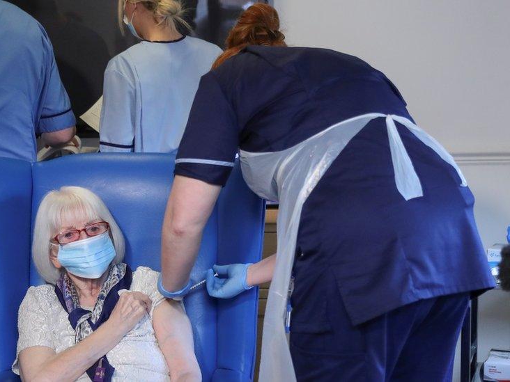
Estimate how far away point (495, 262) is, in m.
2.283
